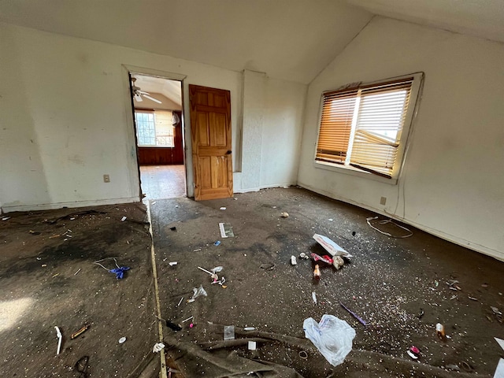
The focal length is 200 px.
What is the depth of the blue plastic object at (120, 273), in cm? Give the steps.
Edges: (109, 270), (128, 270)
True size ≈ 17.6 cm
Size in pixels = 128 - 109 = 19 px
Depth = focal length · true size / size in pixels = 200 · 17.6 / 19 = 185.3 cm
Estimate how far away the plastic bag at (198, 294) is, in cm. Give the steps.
Edges: (187, 301), (207, 293)
True size ≈ 17.4 cm
Size in pixels = √((207 - 187)² + (301 - 293)²) = 22 px
Depth = focal length · true size / size in pixels = 200 · 17.4 / 22 = 158.2 cm
